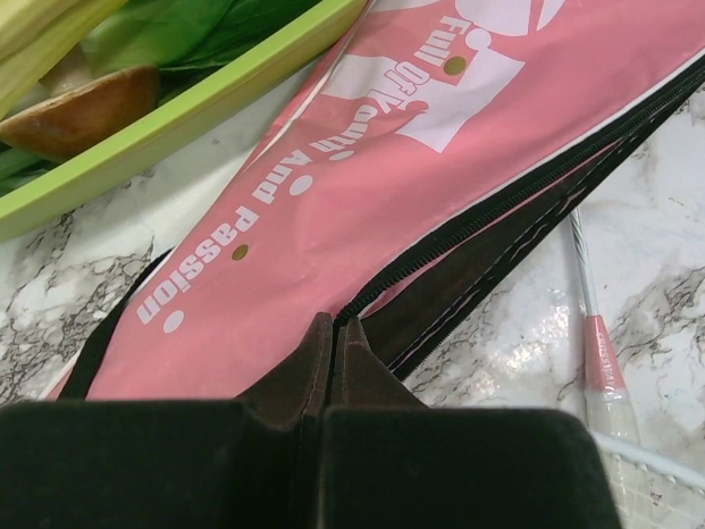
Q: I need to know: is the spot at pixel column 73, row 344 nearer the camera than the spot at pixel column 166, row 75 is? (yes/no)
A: No.
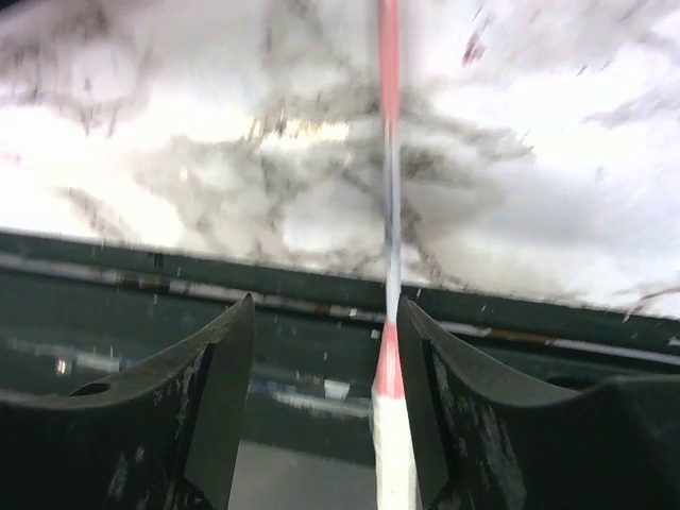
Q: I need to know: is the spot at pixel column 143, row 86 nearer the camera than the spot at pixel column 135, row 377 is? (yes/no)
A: No.
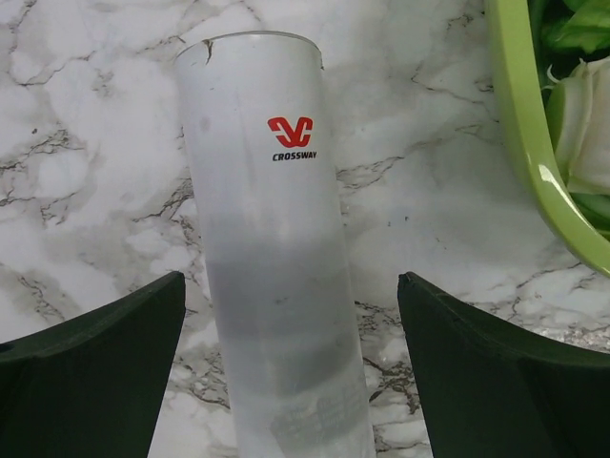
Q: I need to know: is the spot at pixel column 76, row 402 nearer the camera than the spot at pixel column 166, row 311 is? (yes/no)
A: Yes.
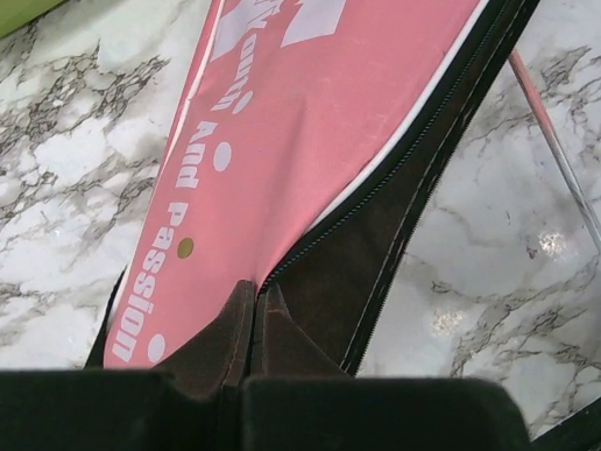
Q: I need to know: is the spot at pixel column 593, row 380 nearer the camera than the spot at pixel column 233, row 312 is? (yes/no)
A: No.
